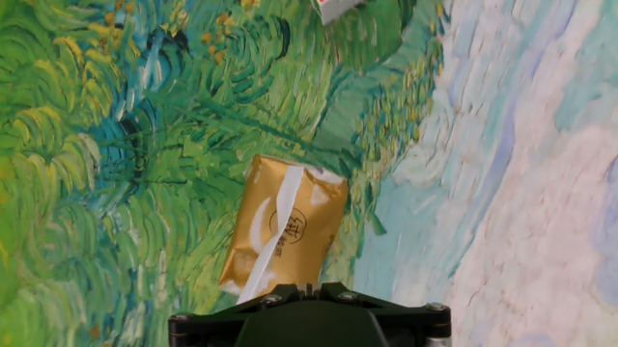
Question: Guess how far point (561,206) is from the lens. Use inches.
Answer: 16.9

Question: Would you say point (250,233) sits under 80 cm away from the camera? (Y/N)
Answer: Y

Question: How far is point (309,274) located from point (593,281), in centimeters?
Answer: 28.1

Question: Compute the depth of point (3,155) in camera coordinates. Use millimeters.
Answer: 478

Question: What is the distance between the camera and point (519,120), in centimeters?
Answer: 43.1

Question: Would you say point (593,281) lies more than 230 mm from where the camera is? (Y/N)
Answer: Y

